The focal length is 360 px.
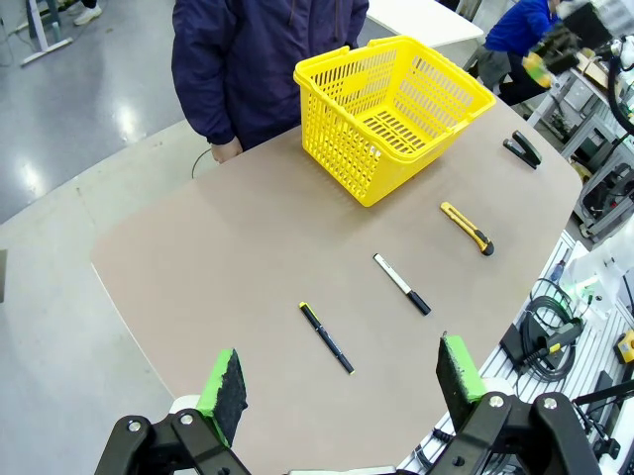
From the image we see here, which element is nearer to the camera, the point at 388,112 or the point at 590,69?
the point at 388,112

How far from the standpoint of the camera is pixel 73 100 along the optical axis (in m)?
1.850

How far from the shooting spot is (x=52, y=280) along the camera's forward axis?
1321 millimetres

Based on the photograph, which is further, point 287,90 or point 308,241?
point 287,90

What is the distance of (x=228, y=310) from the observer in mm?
528

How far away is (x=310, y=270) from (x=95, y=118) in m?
1.964

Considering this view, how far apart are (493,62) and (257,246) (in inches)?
103.78

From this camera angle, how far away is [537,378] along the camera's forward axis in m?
0.703

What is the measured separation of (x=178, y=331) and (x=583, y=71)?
2.473 m

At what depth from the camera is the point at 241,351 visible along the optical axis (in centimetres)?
50.1

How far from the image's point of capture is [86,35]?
7.280 feet

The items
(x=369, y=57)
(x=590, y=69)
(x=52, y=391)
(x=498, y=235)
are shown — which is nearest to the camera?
(x=369, y=57)

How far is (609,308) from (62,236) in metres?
2.187

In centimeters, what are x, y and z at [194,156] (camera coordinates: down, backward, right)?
(-43.8, -177.4, -62.9)

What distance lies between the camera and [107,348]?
125.1 cm

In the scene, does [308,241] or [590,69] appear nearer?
[308,241]

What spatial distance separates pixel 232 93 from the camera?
2.570ft

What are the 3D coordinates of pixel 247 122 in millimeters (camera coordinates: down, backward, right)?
(-285, -823, -163)

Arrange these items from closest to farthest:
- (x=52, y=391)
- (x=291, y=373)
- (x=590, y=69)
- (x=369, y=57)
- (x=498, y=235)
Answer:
(x=291, y=373)
(x=369, y=57)
(x=498, y=235)
(x=52, y=391)
(x=590, y=69)

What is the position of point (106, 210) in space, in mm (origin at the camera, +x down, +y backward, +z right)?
(-146, -1539, -1012)

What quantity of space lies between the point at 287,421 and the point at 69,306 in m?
1.320

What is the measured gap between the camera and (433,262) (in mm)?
636

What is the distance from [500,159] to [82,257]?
1.674m
